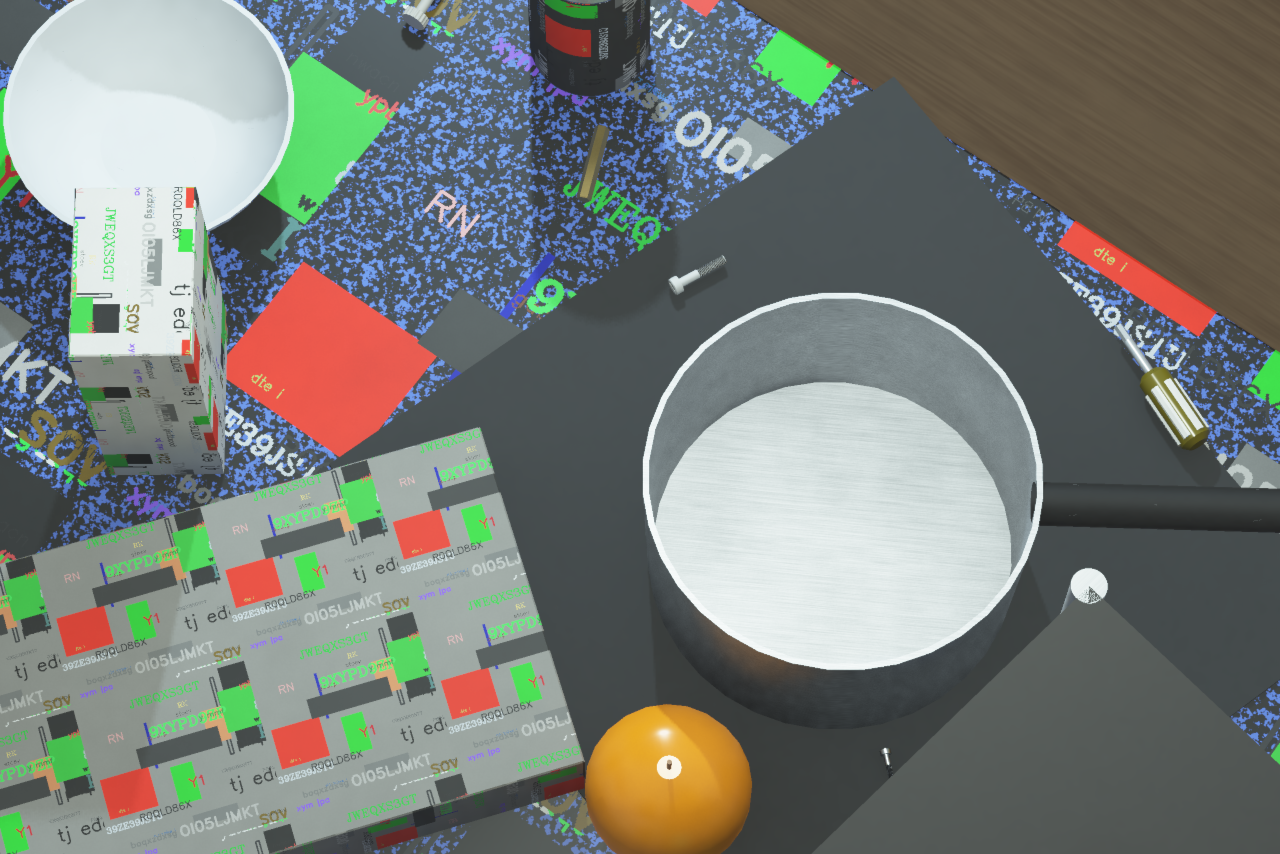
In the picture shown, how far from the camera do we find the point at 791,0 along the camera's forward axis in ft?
9.957

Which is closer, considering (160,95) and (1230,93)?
(160,95)

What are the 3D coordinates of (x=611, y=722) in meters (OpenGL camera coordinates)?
(-0.015, -0.153, -2.095)

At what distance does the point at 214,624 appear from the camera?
6.759 ft

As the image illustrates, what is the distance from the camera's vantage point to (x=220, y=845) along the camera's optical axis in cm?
202.0

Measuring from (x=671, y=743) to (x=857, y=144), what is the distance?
0.383 meters

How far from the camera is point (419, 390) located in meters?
2.161

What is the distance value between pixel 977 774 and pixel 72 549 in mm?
665

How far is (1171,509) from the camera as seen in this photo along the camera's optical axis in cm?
200.4

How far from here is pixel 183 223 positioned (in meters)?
2.006

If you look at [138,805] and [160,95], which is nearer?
[138,805]

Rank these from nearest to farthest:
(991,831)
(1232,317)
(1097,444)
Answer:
(991,831) → (1097,444) → (1232,317)

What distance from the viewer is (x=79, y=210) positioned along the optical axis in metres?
2.008

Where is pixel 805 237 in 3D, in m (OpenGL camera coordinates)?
(0.089, 0.102, -2.190)

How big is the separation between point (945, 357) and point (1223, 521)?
0.174 metres

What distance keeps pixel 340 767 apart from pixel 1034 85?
1154 mm

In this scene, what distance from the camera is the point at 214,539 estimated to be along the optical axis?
2.076m
